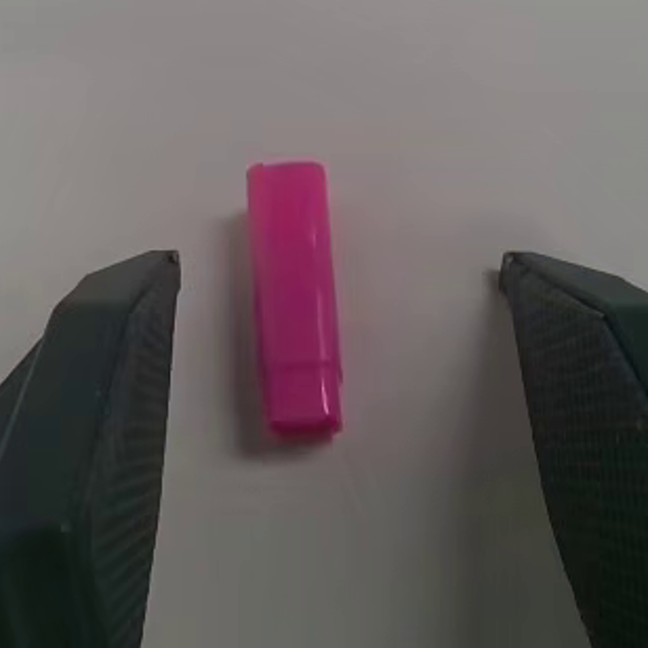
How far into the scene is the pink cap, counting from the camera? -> About 10.7cm.
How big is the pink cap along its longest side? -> About 3.4cm.
